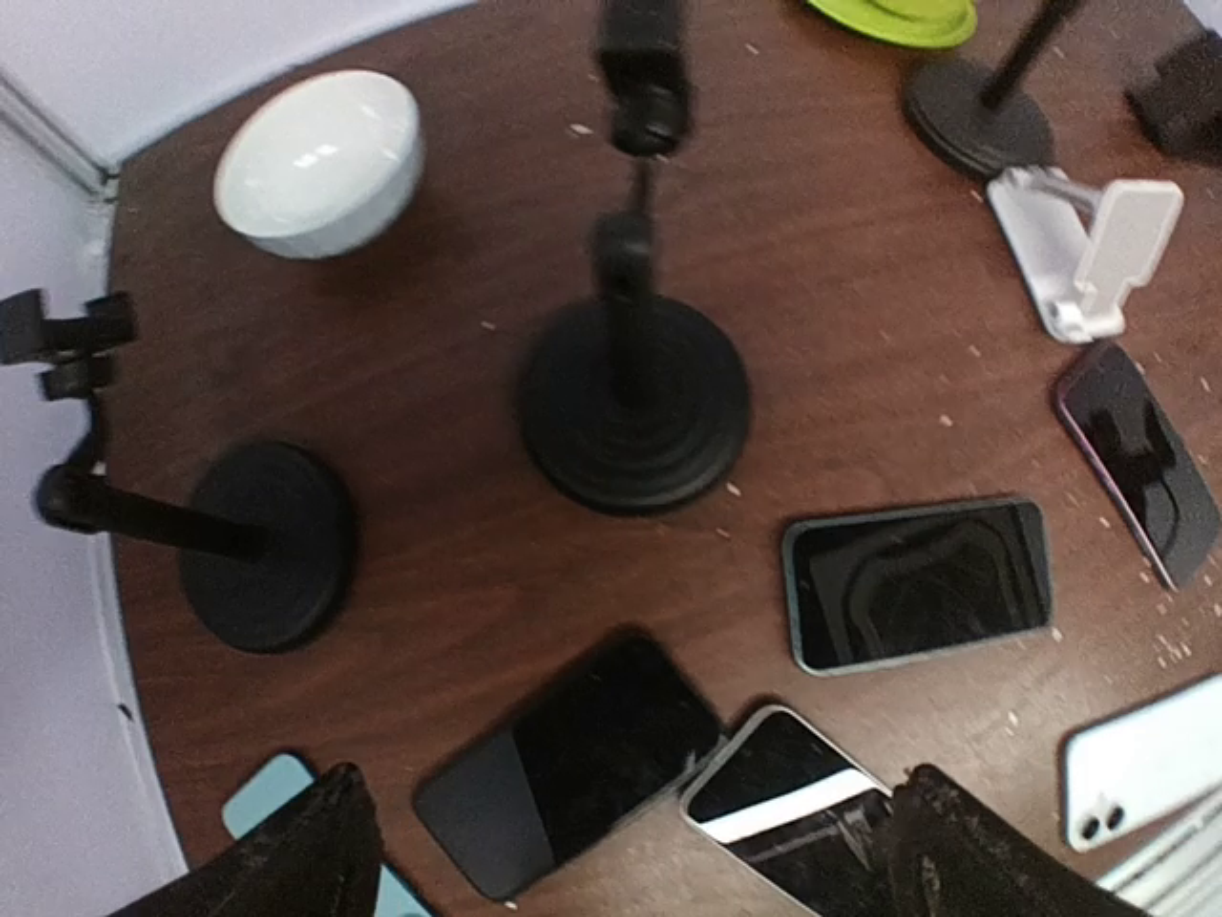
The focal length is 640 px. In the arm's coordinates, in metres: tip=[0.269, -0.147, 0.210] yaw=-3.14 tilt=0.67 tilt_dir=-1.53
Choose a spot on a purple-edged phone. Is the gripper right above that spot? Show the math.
Purple-edged phone: at (1110, 411)
Spot straight below the gripper: (649, 696)
Error right in the image ~ 0.270 m
Error up in the image ~ 0.139 m
Image right, in the arm's axes = (cos(yaw), sin(yaw)) = (cos(-3.14), sin(-3.14)) = (-1.000, -0.002)
Image up, in the arm's axes = (-sin(yaw), cos(yaw)) = (0.002, -1.000)
Move = error right * image right + error up * image up = 0.270 * (-1.000, -0.002) + 0.139 * (0.002, -1.000) = (-0.270, -0.140) m
New position = tip + move = (0.269, -0.147) + (-0.270, -0.140) = (-0.001, -0.287) m
Length of the move = sqrt((-0.270)**2 + (-0.140)**2) = 0.304 m
Lined up (within 0.02 m)? 0.304 >= 0.02, so no
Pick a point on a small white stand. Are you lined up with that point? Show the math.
Small white stand: at (1079, 272)
Spot straight below the gripper: (649, 696)
Error right in the image ~ 0.235 m
Error up in the image ~ 0.204 m
Image right, in the arm's axes = (cos(yaw), sin(yaw)) = (cos(-3.14), sin(-3.14)) = (-1.000, -0.002)
Image up, in the arm's axes = (-sin(yaw), cos(yaw)) = (0.002, -1.000)
Move = error right * image right + error up * image up = 0.235 * (-1.000, -0.002) + 0.204 * (0.002, -1.000) = (-0.235, -0.204) m
New position = tip + move = (0.269, -0.147) + (-0.235, -0.204) = (0.034, -0.351) m
Length of the move = sqrt((-0.235)**2 + (-0.204)**2) = 0.311 m
Lined up (within 0.02 m)? 0.311 >= 0.02, so no
